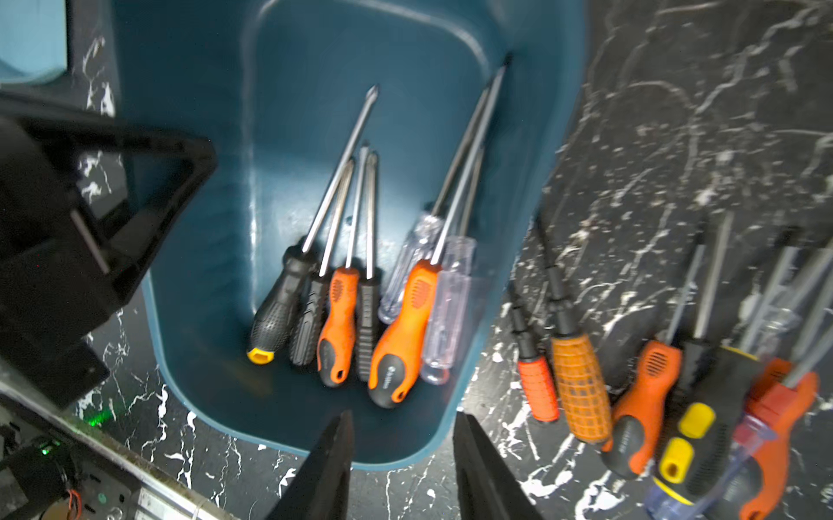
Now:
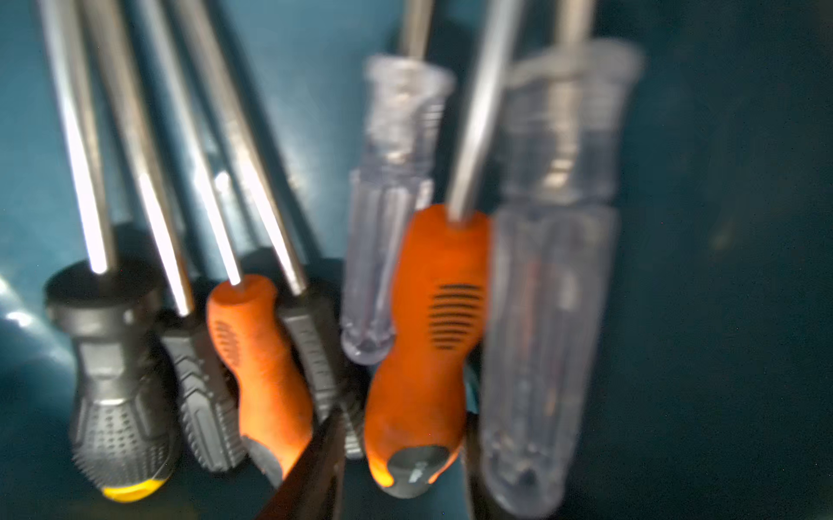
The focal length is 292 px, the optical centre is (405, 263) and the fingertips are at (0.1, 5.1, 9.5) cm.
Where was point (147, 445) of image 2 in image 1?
[283, 329]
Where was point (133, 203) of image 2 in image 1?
[325, 231]
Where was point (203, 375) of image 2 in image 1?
[316, 304]
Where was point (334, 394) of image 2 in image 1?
[368, 331]
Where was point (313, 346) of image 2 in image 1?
[368, 303]
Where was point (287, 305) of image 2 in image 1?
[363, 282]
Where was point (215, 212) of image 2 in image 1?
[354, 237]
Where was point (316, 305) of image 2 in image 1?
[374, 285]
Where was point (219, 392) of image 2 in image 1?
[318, 316]
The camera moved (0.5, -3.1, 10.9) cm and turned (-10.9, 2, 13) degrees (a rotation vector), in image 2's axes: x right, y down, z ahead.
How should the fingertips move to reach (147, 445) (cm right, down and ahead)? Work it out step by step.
Match in image 1: (283, 329)
Lens distortion: small
Corrected for the turn = (283, 329) rotated by (10.9, -2, -13) degrees = (287, 300)
Parallax in y = 300 - 445 = -145 px
Pixels from centre = 300 - 263 = 37 px
Depth = (focal length * move down - pixels from centre * move ahead) / parallax = (292 * (-3.1) - 37 * 10.9) / (-145) = (-905.2 - 403.3) / (-145) = -1308.5 / (-145) = 9.0 cm
Right of the camera ~ -8.0 cm
Down from the camera ~ 5.3 cm
From the fingertips = (right, down, depth) - fingertips = (-8.0, 5.3, 9.0) - (0.1, 5.1, 9.5) = (-8.1, 0.2, -0.5) cm
Would the fingertips close on that exact spot? no
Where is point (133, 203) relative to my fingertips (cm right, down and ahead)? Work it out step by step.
Match in image 1: (325, 231)
Lens distortion: small
Corrected for the turn = (325, 231) rotated by (10.9, -2, -13) degrees = (299, 194)
Parallax in x = 299 - 133 = 166 px
Pixels from centre = 299 - 405 = -106 px
Depth = (focal length * move right - pixels from centre * move ahead) / parallax = (292 * 0.5 - (-106) * 10.9) / 166 = (146 - (-1155.4)) / 166 = 1301.4 / 166 = 7.8 cm
Right of the camera = (x - centre x) * depth / focal length = (133 - 405) * 7.8 / 292 = -7.3 cm
Down from the camera = (y - centre y) * depth / focal length = (203 - 263) * 7.8 / 292 = -1.6 cm
From the fingertips = (right, down, depth) - fingertips = (-7.3, -1.6, 7.8) - (0.1, 5.1, 9.5) = (-7.4, -6.7, -1.7) cm
Would the fingertips close on that exact spot? no
